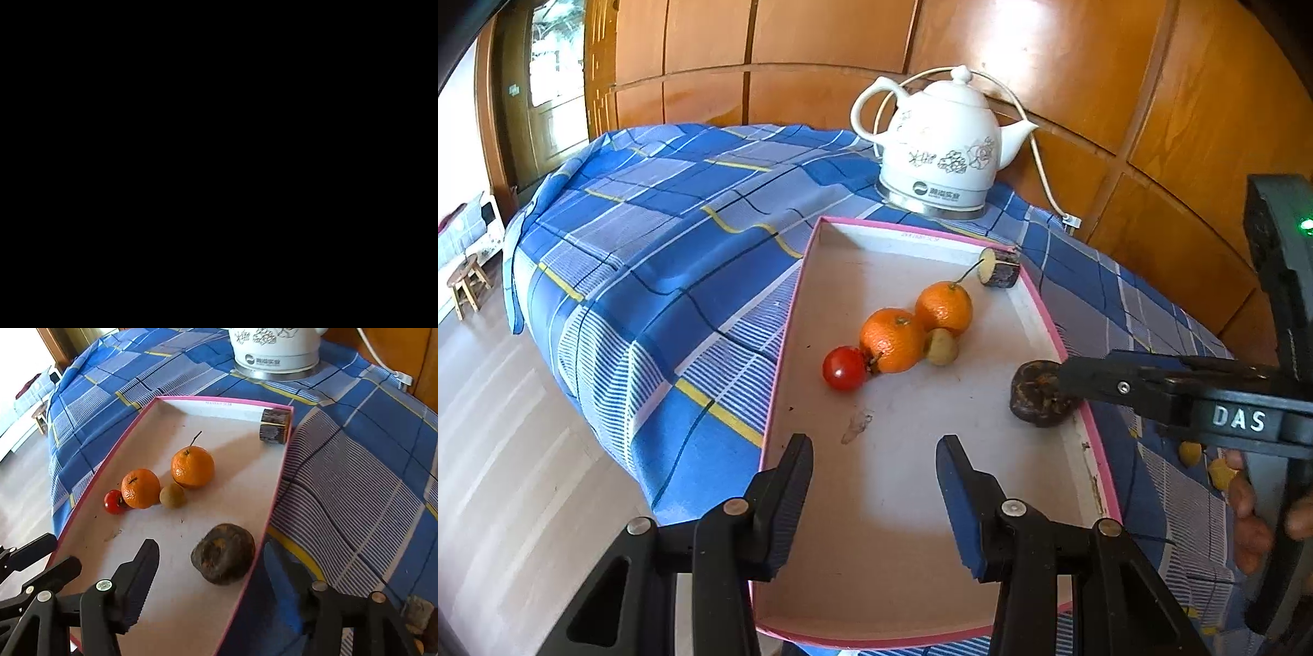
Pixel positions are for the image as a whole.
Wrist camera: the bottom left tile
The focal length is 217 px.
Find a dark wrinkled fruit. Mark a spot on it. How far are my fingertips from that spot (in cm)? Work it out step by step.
Where the fingertips would meet: at (213, 545), depth ≈ 12.9 cm
Dark wrinkled fruit: at (222, 552), depth ≈ 14.4 cm
Ahead = object depth - fingertip depth = 14.4 - 12.9 = 1.5 cm
Right of the fingertips ≈ 0.7 cm
Down from the fingertips ≈ 1.0 cm
Distance = sqrt(ahead^2 + right^2 + down^2) = sqrt(1.5^2 + 0.7^2 + 1.0^2) = 1.9 cm
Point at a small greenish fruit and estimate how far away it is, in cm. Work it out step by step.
Pixel: (173, 496)
Opposite edges: (161, 503), (183, 490)
Span in pixels = sqrt((183 - 161)^2 + (503 - 490)^2) = 26 px
Real span ≈ 2.4 cm
Distance from the camera = focal length * real span / span in pixels = 217 * 2.4 / 26 = 20.0 cm
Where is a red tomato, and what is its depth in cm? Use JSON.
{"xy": [113, 501], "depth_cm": 20.0}
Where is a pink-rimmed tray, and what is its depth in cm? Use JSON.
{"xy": [103, 468], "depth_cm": 22.6}
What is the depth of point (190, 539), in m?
0.185
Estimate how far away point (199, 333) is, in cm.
48.3
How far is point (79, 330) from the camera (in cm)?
257.6
